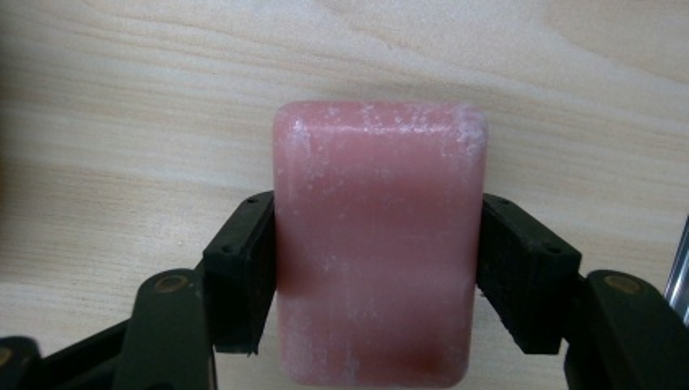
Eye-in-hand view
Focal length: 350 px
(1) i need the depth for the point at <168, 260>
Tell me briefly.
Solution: That's 12.1 centimetres.
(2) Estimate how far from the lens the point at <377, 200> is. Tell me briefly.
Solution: 7.6 centimetres.
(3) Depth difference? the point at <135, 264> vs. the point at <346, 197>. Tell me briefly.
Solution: 4.5 centimetres behind.
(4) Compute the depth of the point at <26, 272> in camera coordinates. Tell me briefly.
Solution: The camera is 12.4 centimetres from the point at <26, 272>.
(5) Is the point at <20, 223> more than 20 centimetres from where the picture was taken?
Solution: no
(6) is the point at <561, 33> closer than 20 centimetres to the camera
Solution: yes
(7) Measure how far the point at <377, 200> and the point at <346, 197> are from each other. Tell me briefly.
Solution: The distance is about 0.7 centimetres.
